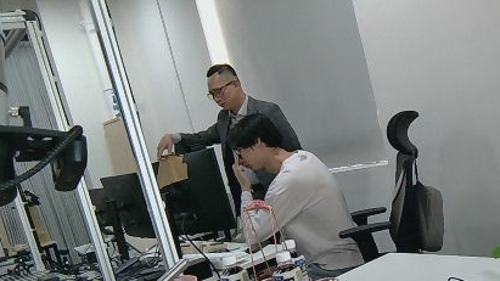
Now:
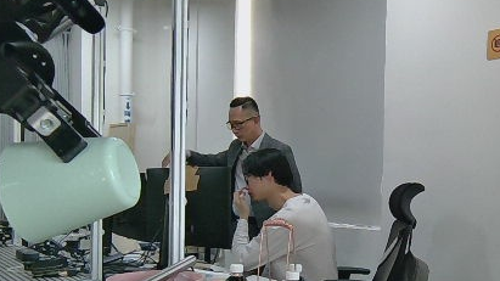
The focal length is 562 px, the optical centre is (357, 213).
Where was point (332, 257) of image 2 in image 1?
[343, 206]
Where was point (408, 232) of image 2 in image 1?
[411, 163]
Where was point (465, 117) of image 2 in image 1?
[444, 27]
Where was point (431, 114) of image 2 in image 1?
[409, 33]
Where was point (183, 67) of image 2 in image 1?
[120, 69]
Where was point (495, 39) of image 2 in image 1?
out of view
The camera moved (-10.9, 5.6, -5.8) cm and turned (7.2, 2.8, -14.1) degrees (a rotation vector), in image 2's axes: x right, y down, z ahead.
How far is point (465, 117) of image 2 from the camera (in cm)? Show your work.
In image 1: (444, 27)
Lens distortion: small
Without the rotation = (444, 27) rotated by (-7.2, -2.8, 14.1) degrees = (447, 125)
Parallax in x = 447 - 465 = -18 px
Pixels from centre = 447 - 357 = 90 px
Depth = (focal length * move right - pixels from centre * move ahead) / parallax = (562 * (-10.9) - 90 * (-5.8)) / (-18) = (-6125.8 - (-522)) / (-18) = -5603.8 / (-18) = 311.3 cm
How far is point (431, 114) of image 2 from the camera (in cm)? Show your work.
In image 1: (409, 33)
Lens distortion: small
Without the rotation = (409, 33) rotated by (-7.2, -2.8, 14.1) degrees = (413, 122)
Parallax in x = 413 - 431 = -18 px
Pixels from centre = 413 - 357 = 56 px
Depth = (focal length * move right - pixels from centre * move ahead) / parallax = (562 * (-10.9) - 56 * (-5.8)) / (-18) = (-6125.8 - (-324.8)) / (-18) = -5801 / (-18) = 322.3 cm
